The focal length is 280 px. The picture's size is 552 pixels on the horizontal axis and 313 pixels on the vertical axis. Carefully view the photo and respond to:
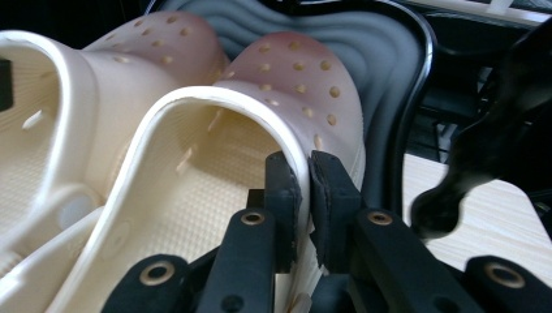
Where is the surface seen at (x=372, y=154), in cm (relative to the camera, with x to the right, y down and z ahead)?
(7.5, -0.1, 21.7)

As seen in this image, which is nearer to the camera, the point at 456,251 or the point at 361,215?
the point at 361,215

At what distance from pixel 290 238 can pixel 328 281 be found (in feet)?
0.378

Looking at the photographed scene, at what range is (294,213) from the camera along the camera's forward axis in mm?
80

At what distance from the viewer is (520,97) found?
7.2 centimetres

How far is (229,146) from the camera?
0.599 feet

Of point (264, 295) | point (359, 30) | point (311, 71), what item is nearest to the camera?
point (264, 295)

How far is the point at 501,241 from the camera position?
0.360m

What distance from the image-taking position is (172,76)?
17.2 cm

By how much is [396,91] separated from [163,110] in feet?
0.661

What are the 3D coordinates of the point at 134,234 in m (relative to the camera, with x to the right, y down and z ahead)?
(-0.068, 0.038, 0.136)

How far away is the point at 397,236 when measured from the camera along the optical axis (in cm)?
6.3

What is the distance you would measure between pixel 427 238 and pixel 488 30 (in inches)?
53.01

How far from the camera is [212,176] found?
0.583ft

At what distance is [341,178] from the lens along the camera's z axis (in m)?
0.085

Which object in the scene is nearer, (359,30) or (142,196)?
(142,196)

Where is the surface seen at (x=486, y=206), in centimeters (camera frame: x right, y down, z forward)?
(30.6, 7.3, 40.7)

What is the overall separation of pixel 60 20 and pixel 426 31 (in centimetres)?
119.9

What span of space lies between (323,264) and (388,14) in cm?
26.0

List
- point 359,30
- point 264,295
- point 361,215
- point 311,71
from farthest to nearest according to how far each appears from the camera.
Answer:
1. point 359,30
2. point 311,71
3. point 361,215
4. point 264,295

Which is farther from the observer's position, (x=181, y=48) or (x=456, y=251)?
(x=456, y=251)

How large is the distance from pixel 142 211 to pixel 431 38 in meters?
0.266

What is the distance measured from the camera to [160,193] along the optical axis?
153 mm
